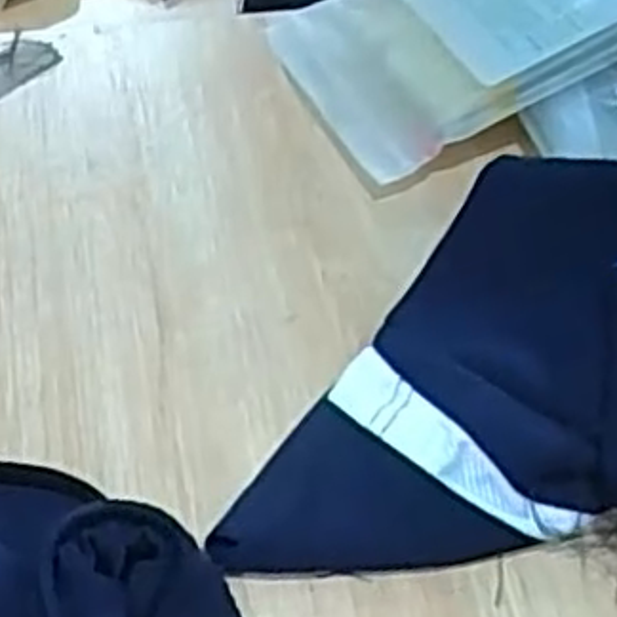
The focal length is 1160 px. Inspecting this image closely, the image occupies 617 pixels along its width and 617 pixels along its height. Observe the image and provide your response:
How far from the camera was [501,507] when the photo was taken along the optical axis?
0.397 metres

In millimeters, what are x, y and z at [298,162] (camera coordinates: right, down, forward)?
(-4, -62, 494)

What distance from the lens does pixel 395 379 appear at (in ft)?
1.375

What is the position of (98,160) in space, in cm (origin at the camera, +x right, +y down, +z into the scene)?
(-9.0, -6.3, 48.8)

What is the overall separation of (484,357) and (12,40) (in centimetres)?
26.7

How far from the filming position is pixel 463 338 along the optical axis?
42.0cm

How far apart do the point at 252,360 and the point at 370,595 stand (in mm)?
94

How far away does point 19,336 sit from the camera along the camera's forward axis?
1.402ft

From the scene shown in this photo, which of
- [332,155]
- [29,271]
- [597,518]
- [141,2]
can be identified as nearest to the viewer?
[597,518]

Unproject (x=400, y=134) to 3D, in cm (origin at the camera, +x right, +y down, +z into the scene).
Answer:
(3.9, -7.3, 48.7)

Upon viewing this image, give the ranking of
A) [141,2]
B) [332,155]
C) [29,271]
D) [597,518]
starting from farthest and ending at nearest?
1. [141,2]
2. [332,155]
3. [29,271]
4. [597,518]

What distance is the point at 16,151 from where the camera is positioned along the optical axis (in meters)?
0.482

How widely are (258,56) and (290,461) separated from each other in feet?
0.691

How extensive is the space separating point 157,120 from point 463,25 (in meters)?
0.140

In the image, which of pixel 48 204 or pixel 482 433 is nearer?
pixel 482 433

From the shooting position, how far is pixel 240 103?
51.5 cm

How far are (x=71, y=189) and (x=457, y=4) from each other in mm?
188

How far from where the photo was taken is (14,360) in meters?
0.419

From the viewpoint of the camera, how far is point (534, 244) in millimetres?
425

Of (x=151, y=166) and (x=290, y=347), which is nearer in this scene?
(x=290, y=347)

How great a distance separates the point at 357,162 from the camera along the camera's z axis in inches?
19.30

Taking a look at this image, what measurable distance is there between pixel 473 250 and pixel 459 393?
0.054m

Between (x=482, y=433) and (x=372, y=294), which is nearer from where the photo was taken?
(x=482, y=433)
